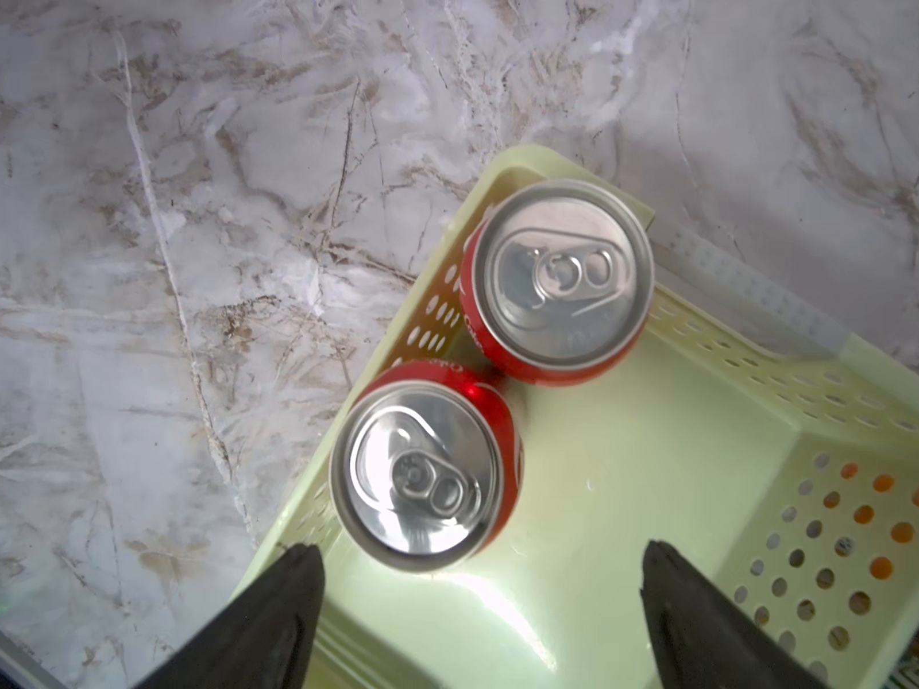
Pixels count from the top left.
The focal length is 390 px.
[request] Is the pale yellow-green basket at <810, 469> left or right of the robot hand?
[reply] Right
[request] What's the left-right, up-down, front-back correction to get the jaws on the red cola can at <557, 274>? A rough figure will do.
[reply] Right: 2 centimeters, then up: 5 centimeters, then forward: 5 centimeters
[request] How much reach is still needed along the approach axis to get level with the pale yellow-green basket? A rough figure will do.
[reply] 9 centimeters
